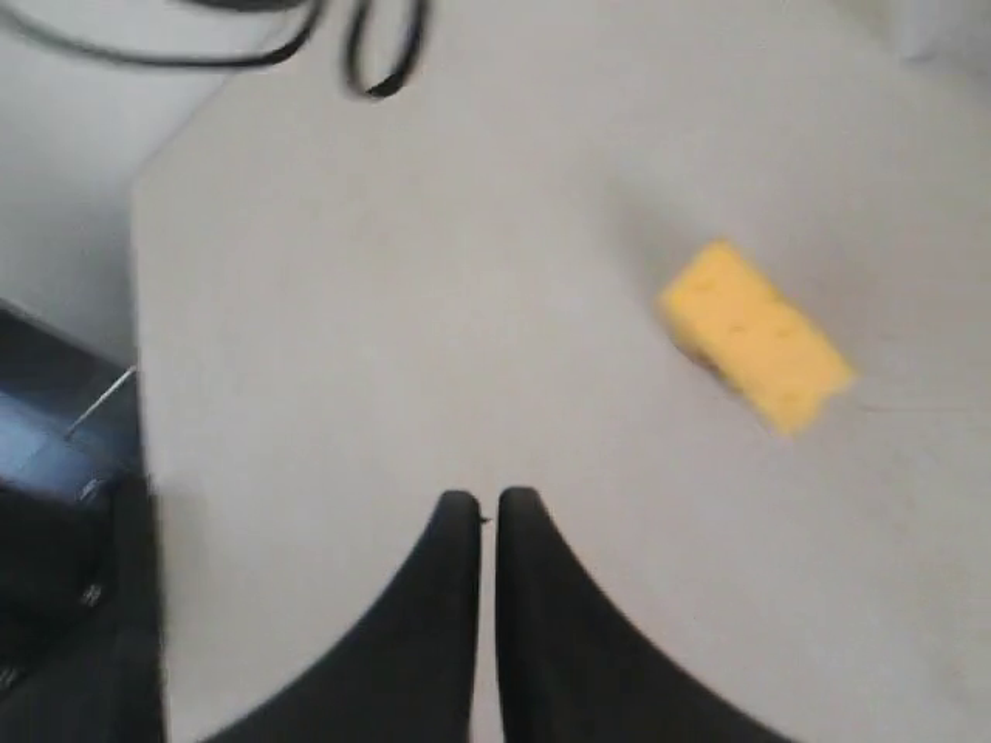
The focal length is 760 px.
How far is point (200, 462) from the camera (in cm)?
49.9
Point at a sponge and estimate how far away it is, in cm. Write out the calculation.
Position in the image: (731, 321)
Edges: (682, 272), (821, 406)
Size in the image = sqrt((821 - 682)**2 + (406 - 272)**2) = 193 px
Actual size ~ 7.0 cm
Distance from the camera = focal length * actual size / size in the image = 760 * 7.0 / 193 = 27.6 cm
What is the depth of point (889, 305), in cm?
28.8
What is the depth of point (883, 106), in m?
0.34
